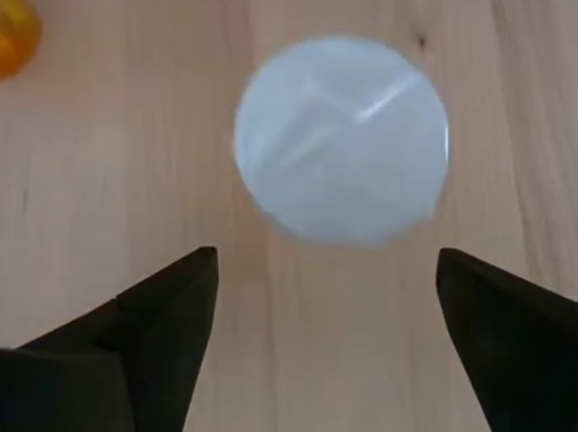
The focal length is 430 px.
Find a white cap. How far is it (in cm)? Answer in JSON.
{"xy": [342, 131], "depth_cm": 8.4}
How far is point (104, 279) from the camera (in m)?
0.144
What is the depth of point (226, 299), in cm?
14.5
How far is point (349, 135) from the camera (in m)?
0.084
